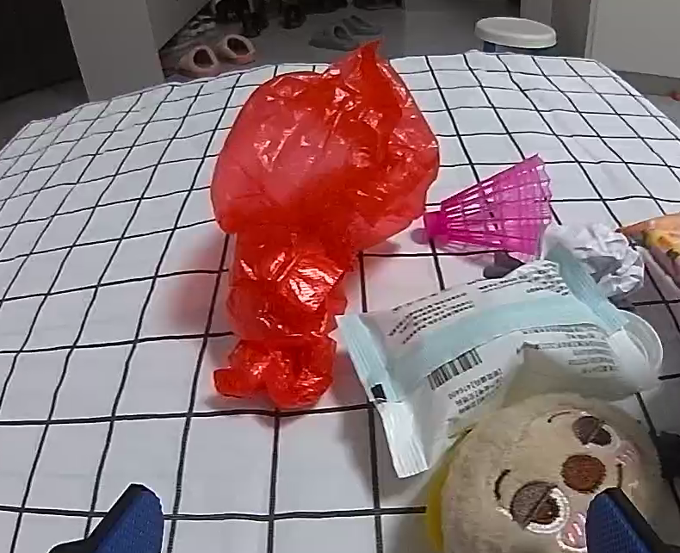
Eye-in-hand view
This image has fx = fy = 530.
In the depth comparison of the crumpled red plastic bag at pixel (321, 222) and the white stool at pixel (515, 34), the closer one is the crumpled red plastic bag.
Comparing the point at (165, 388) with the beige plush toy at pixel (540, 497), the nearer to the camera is the beige plush toy at pixel (540, 497).
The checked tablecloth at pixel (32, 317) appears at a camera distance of 27.7 centimetres.
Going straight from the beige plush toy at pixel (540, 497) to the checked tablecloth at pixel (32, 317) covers 28.5 centimetres.
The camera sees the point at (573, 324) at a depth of 18.2 centimetres.
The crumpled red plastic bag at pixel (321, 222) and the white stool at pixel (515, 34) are 149.9 centimetres apart.
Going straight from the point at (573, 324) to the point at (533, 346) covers 2.2 centimetres.
